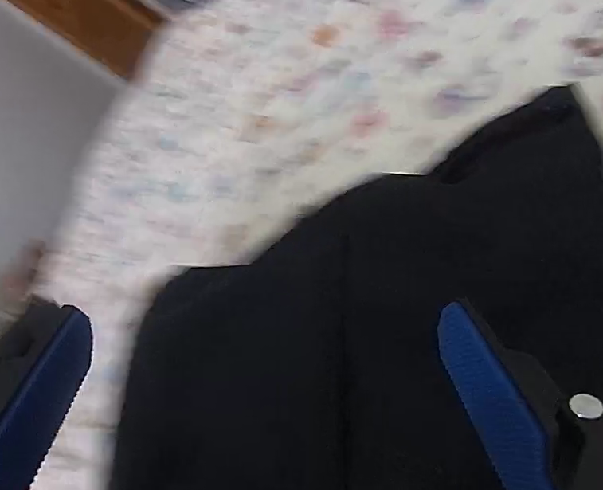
Input: Point to the pants, then give the depth in metres.
Output: (x=428, y=374), 0.17 m
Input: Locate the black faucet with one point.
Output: No black faucet in this image.
